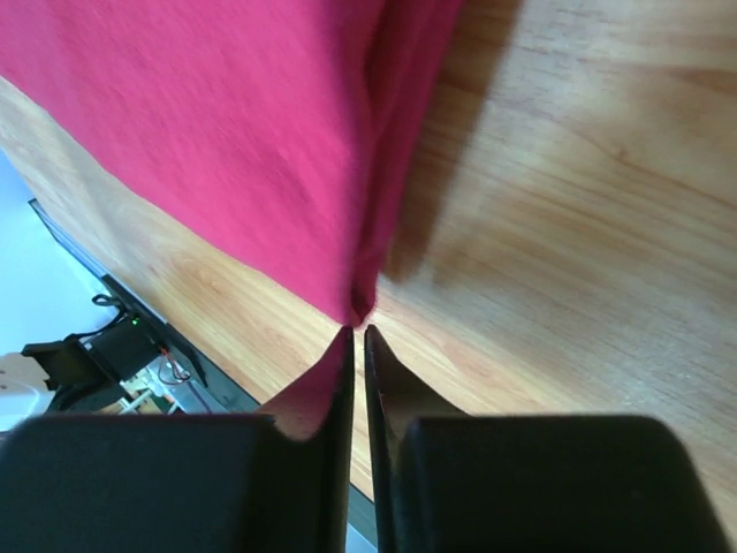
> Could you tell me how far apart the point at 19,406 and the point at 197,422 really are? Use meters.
0.504 m
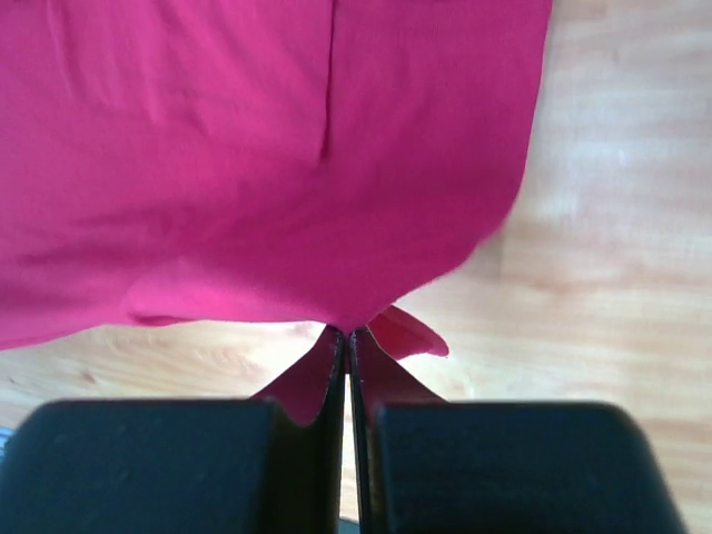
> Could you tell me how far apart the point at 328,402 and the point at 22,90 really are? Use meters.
0.326 m
